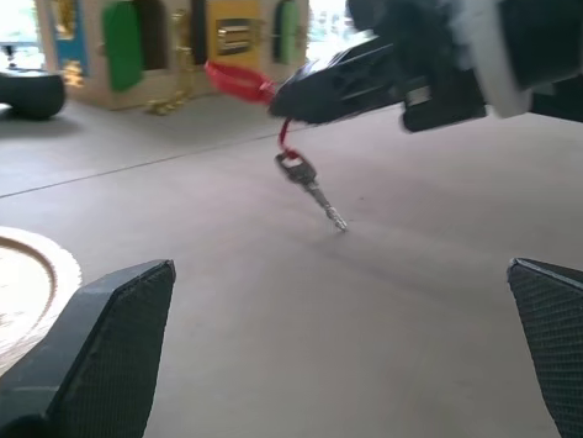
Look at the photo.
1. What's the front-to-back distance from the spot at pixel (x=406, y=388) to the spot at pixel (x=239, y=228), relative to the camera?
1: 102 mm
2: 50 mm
1: 102 mm
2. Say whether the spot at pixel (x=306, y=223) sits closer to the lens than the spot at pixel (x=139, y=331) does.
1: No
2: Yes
1: No
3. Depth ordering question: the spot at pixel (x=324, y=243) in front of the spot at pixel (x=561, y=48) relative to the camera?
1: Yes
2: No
2: No
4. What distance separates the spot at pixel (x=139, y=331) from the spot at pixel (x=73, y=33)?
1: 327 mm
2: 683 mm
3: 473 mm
3: 473 mm
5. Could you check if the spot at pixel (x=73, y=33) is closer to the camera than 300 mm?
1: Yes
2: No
2: No
